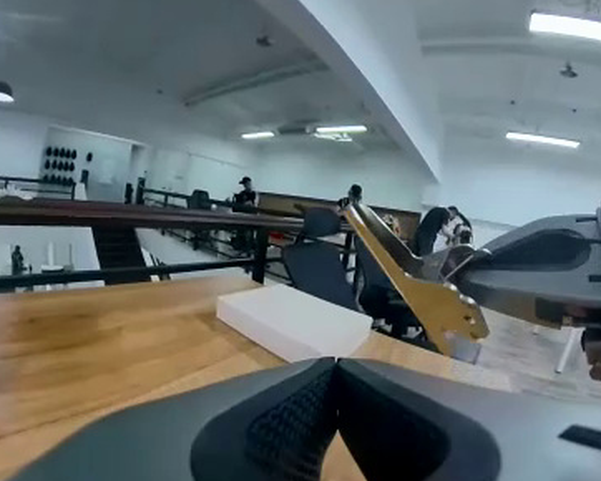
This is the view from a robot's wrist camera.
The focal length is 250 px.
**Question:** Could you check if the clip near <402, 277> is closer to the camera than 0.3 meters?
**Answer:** yes

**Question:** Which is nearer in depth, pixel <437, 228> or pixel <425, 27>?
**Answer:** pixel <425, 27>

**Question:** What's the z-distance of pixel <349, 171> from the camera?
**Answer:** 5.5 meters

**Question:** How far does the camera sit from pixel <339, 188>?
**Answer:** 5.6 meters

